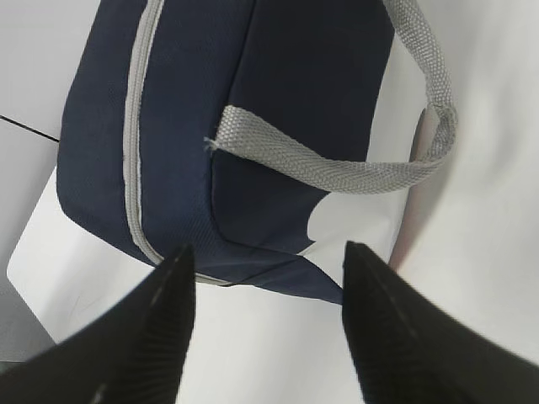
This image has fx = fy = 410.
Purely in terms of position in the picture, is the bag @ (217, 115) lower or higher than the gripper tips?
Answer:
The bag @ (217, 115) is higher in the picture.
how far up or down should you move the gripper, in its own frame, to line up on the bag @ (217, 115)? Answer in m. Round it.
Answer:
Shift 0.03 m up.
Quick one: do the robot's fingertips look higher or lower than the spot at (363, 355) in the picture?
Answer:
In the picture, the robot's fingertips appear higher than the spot at (363, 355).
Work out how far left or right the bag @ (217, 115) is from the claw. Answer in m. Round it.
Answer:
From here, 0.02 m left.
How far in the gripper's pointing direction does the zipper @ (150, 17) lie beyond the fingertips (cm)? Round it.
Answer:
11 cm ahead.
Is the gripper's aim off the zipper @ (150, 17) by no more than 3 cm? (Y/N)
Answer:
N
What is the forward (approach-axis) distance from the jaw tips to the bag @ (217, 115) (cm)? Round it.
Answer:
Still 5 cm.
